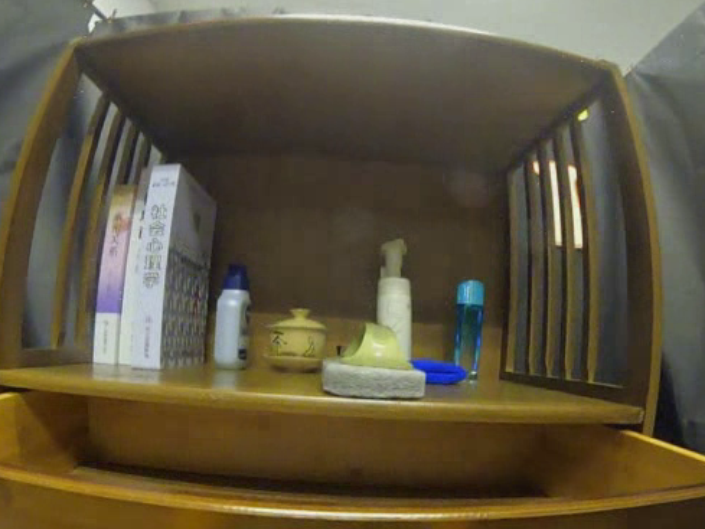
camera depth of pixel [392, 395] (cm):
31
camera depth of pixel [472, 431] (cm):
43
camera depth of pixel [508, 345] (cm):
64
